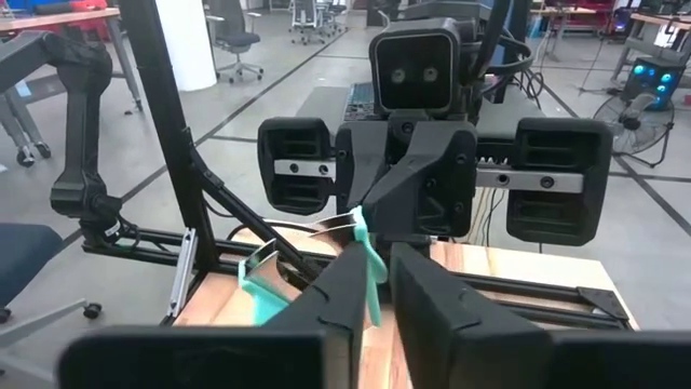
Checking: how far is the surface at <309, 258> from my camera right now?

2.1 feet

Can you measure the surface at <152, 289> to the surface at <139, 111>?

9.3 feet

What's the camera depth reading for the surface at <152, 289>?

5.8 feet

What is the depth value of the surface at <109, 175>?

9.1 feet

Check whether the distance from the camera to the surface at <139, 111> is below 29 feet. True or false?

true

The surface at <662, 42> — depth?

12.7 feet

Say the depth of the surface at <193, 289>.

2.1 feet

